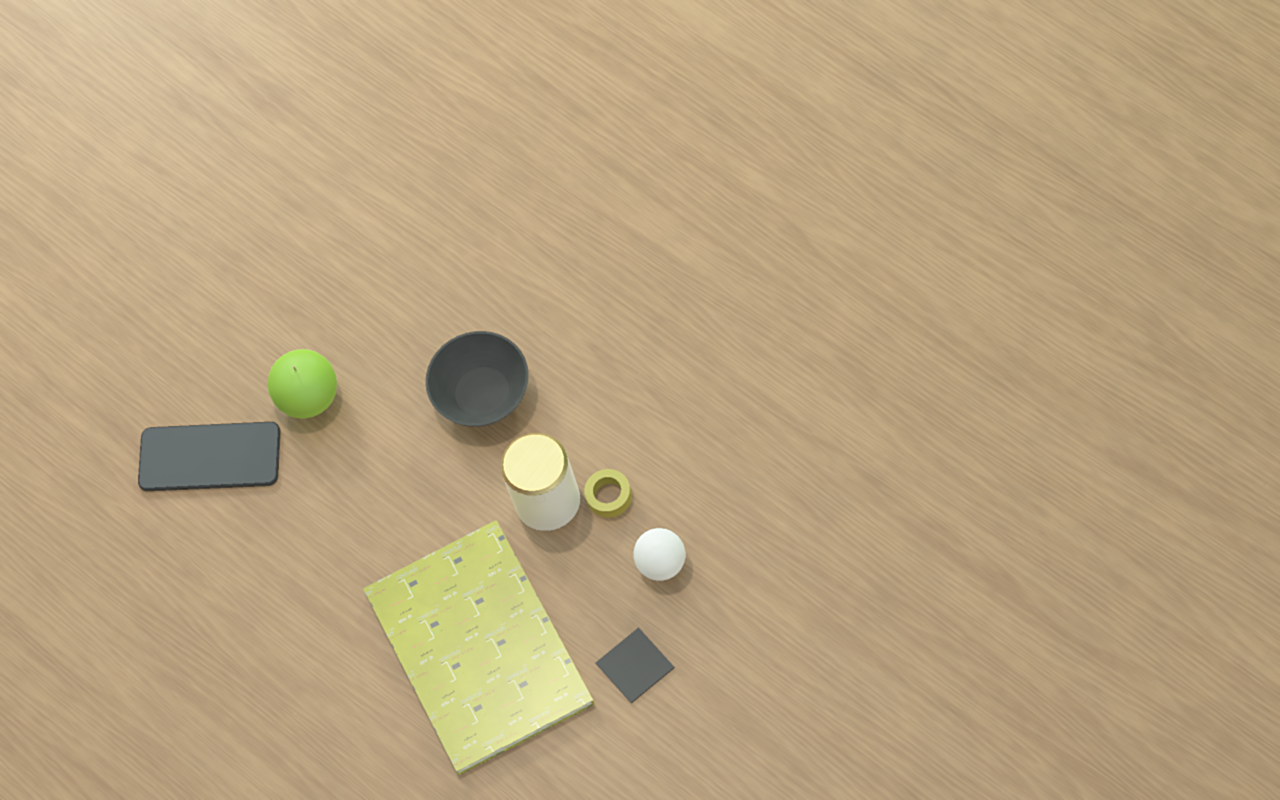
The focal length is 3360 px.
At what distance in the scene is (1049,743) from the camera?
3.562 metres

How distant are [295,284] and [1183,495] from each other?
104.8 cm

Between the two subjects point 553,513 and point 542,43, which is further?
point 542,43

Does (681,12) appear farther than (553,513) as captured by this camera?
Yes

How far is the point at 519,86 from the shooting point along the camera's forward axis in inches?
156.43

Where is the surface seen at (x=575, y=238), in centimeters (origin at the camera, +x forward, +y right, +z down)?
(388.0, -7.5, -18.7)

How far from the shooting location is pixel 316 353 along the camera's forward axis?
149.44 inches

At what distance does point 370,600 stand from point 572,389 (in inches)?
13.18

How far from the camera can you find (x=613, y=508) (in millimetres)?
3713

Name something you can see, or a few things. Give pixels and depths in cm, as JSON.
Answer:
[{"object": "tile", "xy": [634, 665], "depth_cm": 365.0}]

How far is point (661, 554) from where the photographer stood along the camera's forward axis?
3.645 metres

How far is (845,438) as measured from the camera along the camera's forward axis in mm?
3736

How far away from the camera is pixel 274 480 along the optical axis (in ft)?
12.430

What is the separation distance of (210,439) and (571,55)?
0.631 metres

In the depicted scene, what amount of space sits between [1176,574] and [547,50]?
0.986 metres

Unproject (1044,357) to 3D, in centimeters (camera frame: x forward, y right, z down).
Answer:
(374.9, 45.2, -4.7)

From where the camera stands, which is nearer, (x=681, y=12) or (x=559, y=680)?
(x=559, y=680)

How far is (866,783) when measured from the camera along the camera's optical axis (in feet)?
11.704
